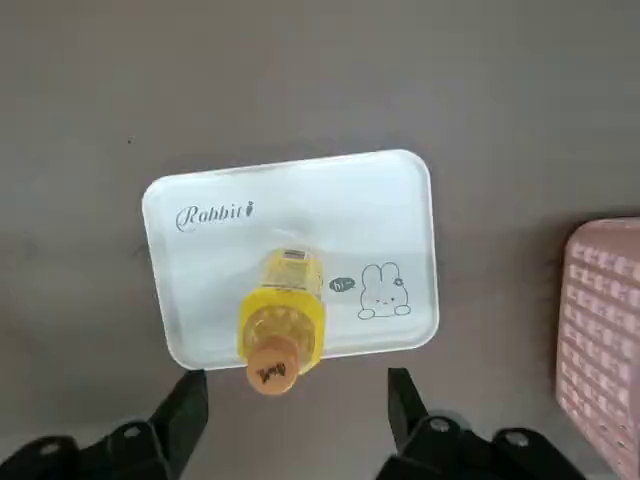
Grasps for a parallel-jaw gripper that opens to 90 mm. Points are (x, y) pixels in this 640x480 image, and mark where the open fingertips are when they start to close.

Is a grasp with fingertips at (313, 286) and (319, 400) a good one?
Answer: No

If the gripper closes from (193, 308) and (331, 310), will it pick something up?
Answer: No

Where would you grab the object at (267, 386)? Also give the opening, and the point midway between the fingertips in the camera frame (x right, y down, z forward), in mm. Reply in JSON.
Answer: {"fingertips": [[204, 344], [341, 331]], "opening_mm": 88, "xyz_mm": [-31, 61, 246]}

